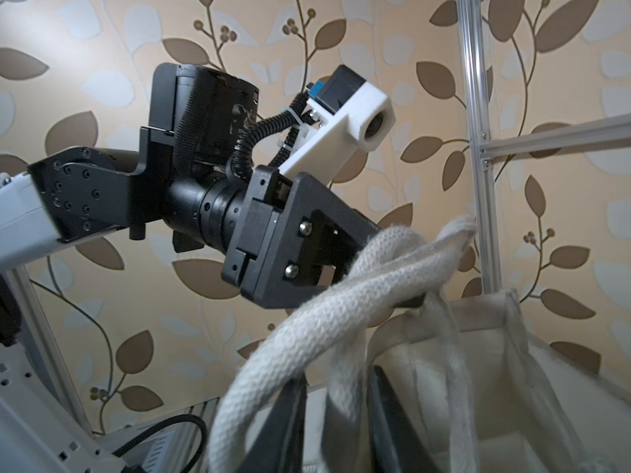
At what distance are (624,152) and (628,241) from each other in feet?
0.431

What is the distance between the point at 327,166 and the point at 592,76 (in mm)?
522

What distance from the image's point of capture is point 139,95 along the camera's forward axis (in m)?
0.540

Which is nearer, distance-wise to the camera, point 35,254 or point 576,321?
point 35,254

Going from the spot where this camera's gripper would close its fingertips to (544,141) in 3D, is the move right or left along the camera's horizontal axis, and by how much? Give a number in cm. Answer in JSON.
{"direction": "right", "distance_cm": 43.2}

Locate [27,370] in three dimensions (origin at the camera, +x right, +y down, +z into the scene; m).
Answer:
(-0.304, 0.133, 0.314)

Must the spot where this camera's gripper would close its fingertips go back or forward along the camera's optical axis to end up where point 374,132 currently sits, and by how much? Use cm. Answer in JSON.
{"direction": "forward", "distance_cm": 8.9}

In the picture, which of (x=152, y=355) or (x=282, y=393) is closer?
(x=282, y=393)

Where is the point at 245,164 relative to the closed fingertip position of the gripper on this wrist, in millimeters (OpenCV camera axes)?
(-55, -95, 94)

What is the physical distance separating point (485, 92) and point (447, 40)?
0.146 meters

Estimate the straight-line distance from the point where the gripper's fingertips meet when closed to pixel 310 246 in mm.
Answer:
59

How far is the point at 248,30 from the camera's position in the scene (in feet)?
1.781

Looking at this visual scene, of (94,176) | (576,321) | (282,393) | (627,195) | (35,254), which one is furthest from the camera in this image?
(576,321)

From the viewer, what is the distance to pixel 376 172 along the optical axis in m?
0.620

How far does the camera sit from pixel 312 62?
0.565 metres

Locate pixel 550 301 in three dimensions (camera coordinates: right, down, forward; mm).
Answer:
(518, 133, 544)

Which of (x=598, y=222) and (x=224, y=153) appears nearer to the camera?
(x=224, y=153)

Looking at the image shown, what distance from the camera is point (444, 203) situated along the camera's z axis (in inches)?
25.85

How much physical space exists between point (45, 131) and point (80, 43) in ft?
0.539

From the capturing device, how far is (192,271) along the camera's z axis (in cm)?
60.7

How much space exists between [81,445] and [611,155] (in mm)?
797

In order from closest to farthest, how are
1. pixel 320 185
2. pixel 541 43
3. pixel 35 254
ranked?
pixel 320 185
pixel 35 254
pixel 541 43

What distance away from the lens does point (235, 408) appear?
7.8 cm

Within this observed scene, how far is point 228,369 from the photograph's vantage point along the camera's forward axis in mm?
657

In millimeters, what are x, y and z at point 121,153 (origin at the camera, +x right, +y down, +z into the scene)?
(-147, -60, 215)

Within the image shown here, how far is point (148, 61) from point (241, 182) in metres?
0.517

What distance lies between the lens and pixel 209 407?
644 mm
